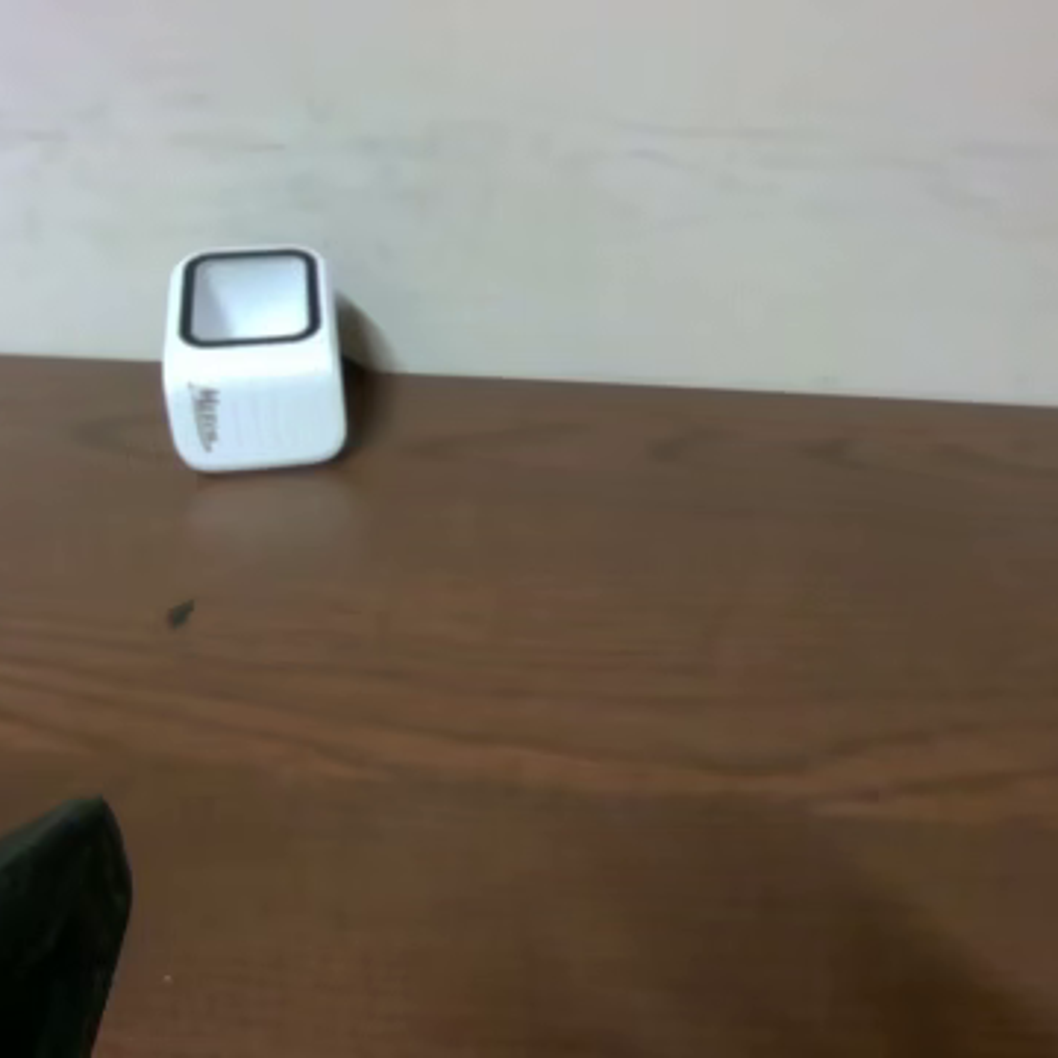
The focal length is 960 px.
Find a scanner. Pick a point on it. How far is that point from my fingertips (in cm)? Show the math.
Where the fingertips would meet: pixel (586, 875), depth ≈ 9.5 cm
Scanner: pixel (260, 357), depth ≈ 46.6 cm
Forward = object depth - fingertip depth = 46.6 - 9.5 = 37.1 cm
Right of the fingertips ≈ -16.0 cm
Down from the fingertips ≈ -11.7 cm
Straight-line distance = sqrt(forward^2 + right^2 + down^2) = sqrt(37.1^2 + (-16.0)^2 + (-11.7)^2) = 42.1 cm
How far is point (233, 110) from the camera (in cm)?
53.2
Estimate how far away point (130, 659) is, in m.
0.369
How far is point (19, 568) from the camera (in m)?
0.419
